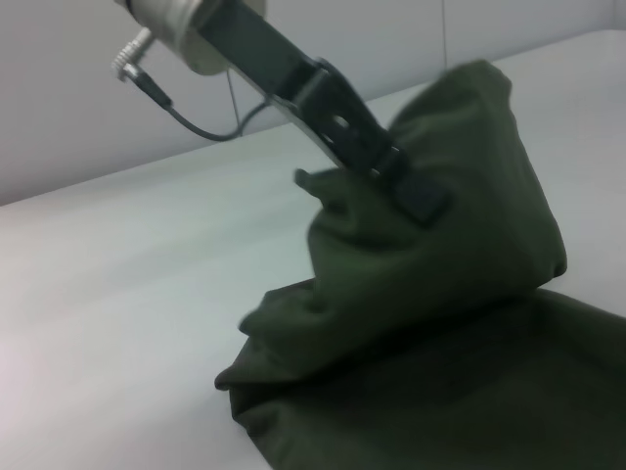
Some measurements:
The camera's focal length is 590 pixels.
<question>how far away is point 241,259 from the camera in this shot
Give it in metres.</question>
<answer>0.531m</answer>
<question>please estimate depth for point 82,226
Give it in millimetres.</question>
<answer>656mm</answer>
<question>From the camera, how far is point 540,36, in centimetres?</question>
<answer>105.6cm</answer>
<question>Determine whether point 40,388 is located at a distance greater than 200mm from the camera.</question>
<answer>yes</answer>
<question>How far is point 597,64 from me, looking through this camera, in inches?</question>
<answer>35.8in</answer>
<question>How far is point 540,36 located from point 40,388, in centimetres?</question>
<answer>98.2cm</answer>
